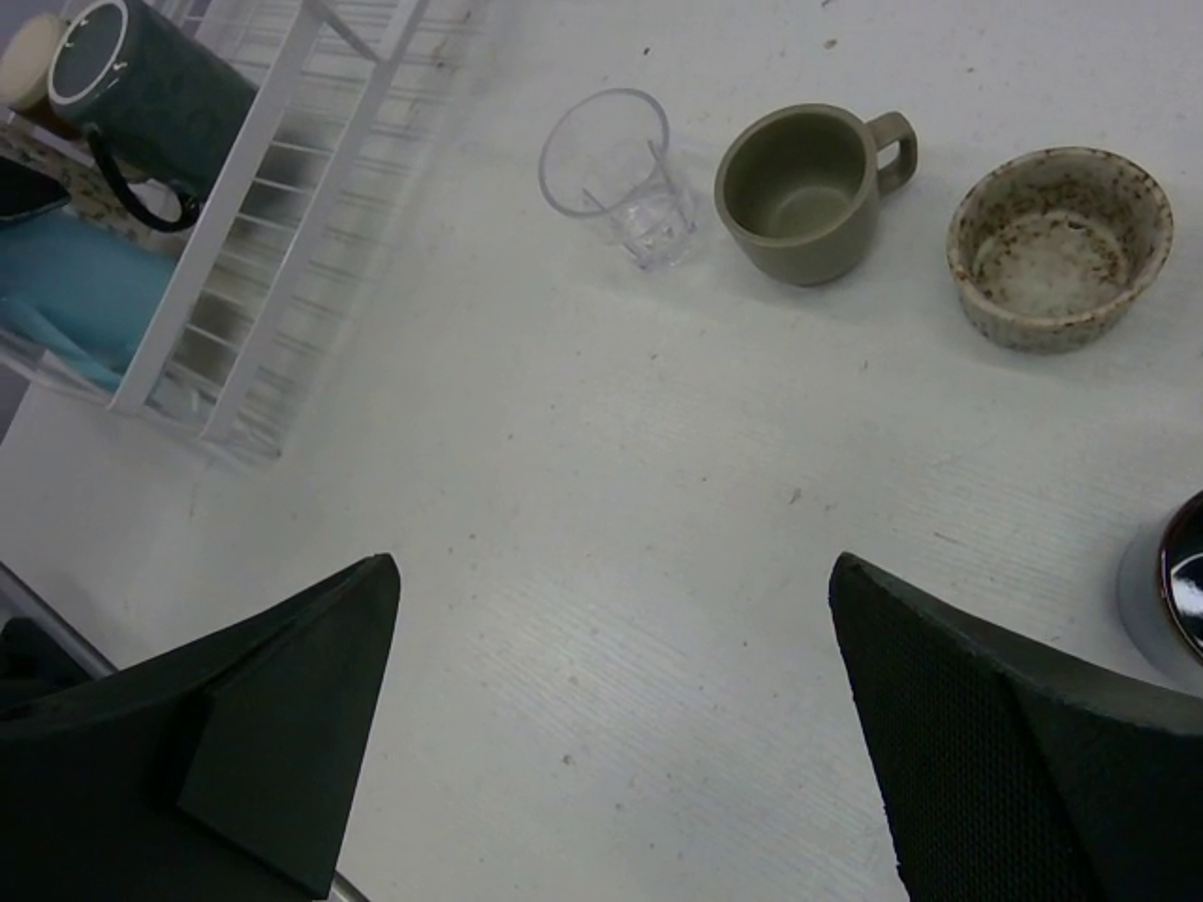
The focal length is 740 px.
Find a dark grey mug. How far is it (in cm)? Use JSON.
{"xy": [153, 98], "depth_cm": 41.9}
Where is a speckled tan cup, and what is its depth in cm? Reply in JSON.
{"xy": [1059, 239], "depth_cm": 29.5}
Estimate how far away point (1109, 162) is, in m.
0.27
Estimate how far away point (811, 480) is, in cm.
32.2
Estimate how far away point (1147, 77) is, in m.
0.30
